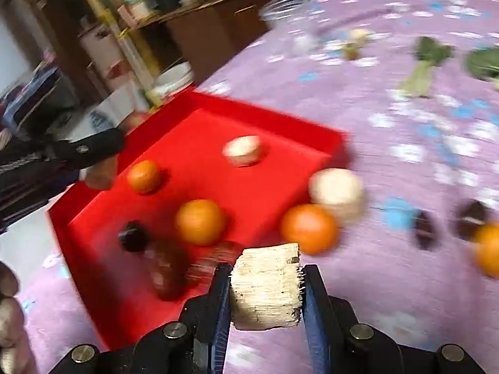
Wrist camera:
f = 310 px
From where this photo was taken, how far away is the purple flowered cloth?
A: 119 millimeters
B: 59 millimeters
A
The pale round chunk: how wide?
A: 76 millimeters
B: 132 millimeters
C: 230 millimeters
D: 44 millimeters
D
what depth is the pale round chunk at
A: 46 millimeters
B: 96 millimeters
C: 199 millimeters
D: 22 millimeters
C
